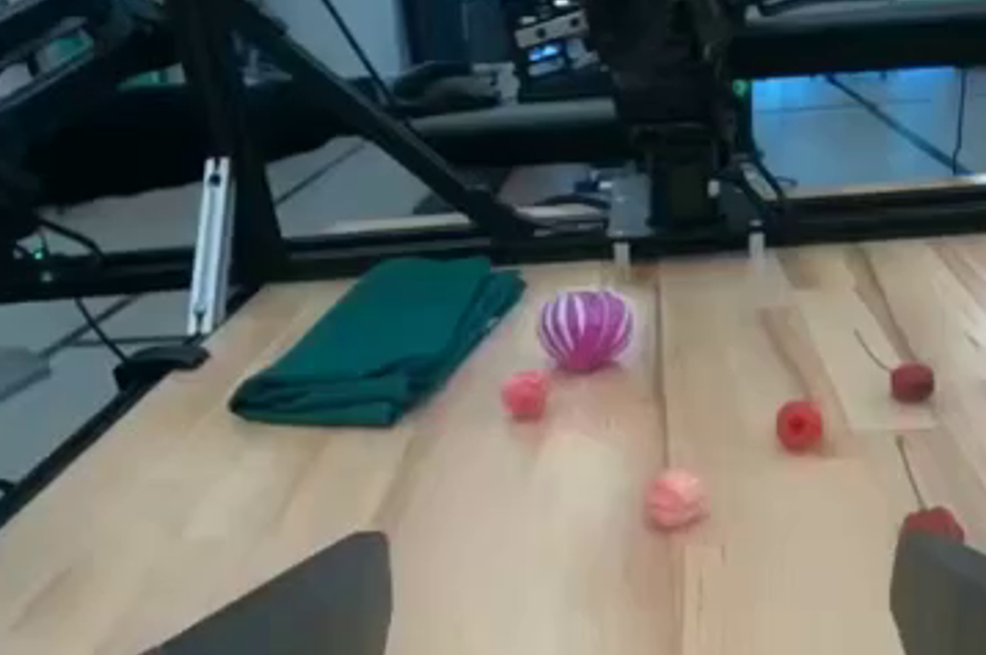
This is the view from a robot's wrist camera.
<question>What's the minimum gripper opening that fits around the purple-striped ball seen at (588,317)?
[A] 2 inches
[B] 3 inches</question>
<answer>A</answer>
